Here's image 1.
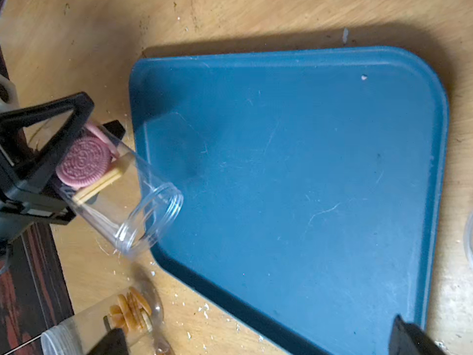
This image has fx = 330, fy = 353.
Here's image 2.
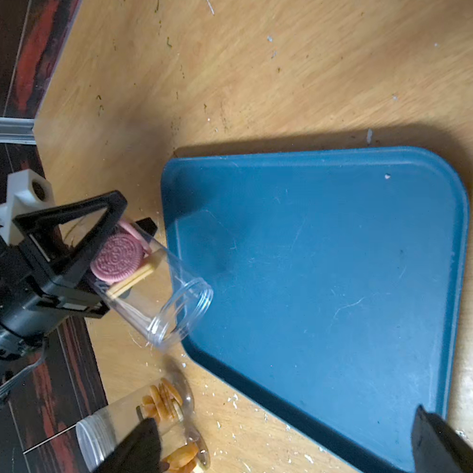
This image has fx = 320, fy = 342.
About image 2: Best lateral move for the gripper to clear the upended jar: right.
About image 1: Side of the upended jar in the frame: left.
